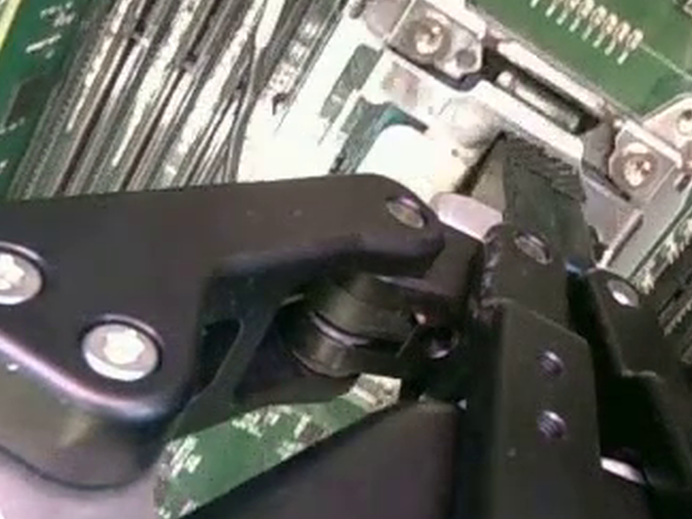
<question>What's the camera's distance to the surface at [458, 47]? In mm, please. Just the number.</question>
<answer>151</answer>
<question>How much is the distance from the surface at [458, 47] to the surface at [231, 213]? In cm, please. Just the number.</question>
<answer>7.0</answer>
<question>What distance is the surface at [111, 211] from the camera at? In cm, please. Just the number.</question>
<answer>8.9</answer>
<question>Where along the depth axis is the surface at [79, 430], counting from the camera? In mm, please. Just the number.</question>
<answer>70</answer>
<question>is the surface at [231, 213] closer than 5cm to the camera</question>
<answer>Nope.</answer>
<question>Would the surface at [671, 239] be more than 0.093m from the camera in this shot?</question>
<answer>Yep.</answer>
